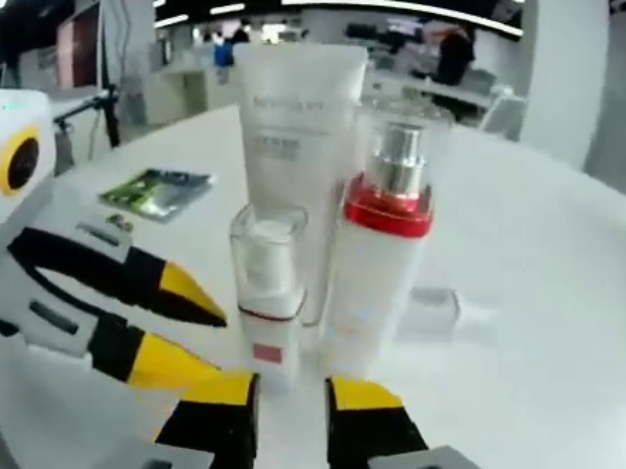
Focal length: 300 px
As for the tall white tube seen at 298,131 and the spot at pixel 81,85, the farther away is the spot at pixel 81,85.
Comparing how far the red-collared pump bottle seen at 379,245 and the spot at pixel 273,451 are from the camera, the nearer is the red-collared pump bottle seen at 379,245.
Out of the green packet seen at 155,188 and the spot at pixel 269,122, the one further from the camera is the green packet seen at 155,188.
